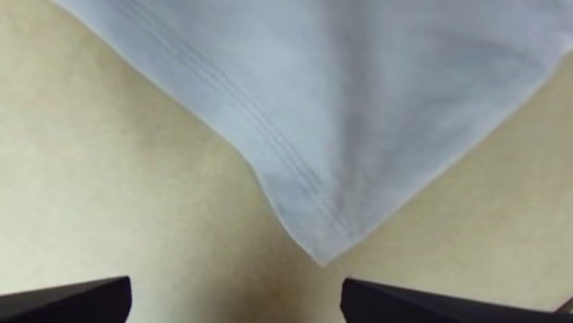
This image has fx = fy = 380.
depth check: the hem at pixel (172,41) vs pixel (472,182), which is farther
Farther: pixel (472,182)
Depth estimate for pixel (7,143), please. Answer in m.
0.121m, roughly.
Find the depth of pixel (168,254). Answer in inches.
About 5.9in from the camera.
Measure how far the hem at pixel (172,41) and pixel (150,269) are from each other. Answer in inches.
That's roughly 3.8in.
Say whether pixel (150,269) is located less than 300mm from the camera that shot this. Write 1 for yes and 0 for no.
1
